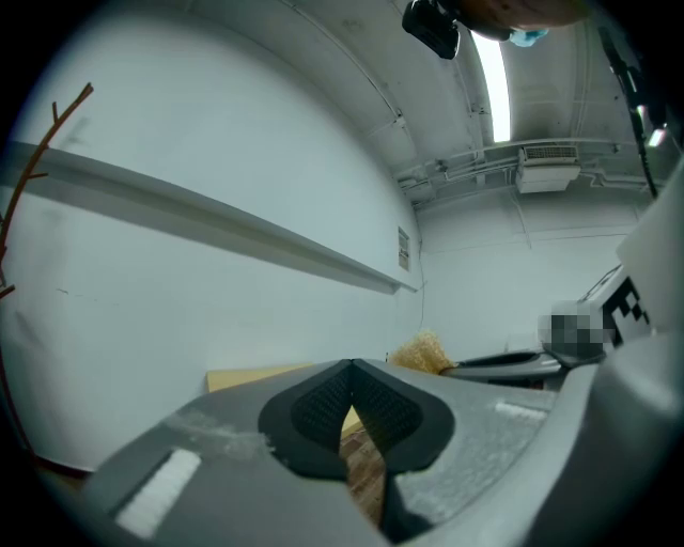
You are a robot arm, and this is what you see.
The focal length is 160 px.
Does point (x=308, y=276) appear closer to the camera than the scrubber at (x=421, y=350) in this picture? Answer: No.
